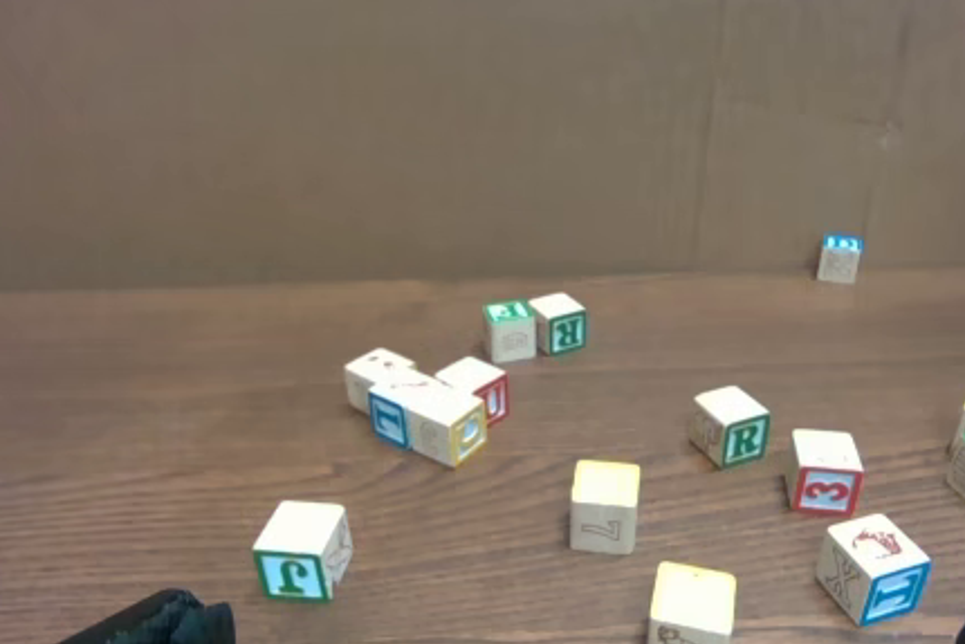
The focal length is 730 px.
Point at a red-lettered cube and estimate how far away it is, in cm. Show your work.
Location: (470, 375)
Opposite edges: (457, 362), (509, 409)
Apparent size = √((509 - 457)² + (409 - 362)²) = 70 px
Actual size ≈ 4.1 cm
Distance from the camera = focal length · actual size / apparent size = 730 · 4.1 / 70 = 42.8 cm
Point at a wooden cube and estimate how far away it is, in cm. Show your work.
Location: (306, 544)
Opposite edges: (254, 550), (351, 550)
Apparent size = 351 - 254 = 97 px
Actual size ≈ 4.0 cm
Distance from the camera = focal length · actual size / apparent size = 730 · 4.0 / 97 = 30.1 cm
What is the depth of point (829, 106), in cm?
57.1
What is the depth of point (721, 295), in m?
0.590
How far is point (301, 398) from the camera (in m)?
0.454
